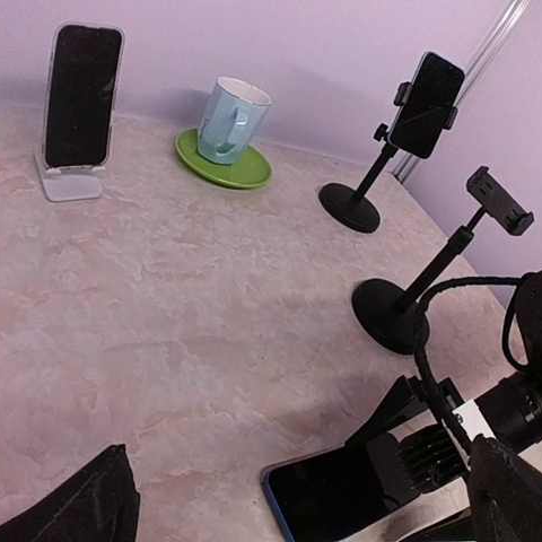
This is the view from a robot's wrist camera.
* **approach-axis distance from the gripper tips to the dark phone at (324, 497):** 0.106m.
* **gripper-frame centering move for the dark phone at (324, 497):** Right: 0.020m, down: 0.188m.
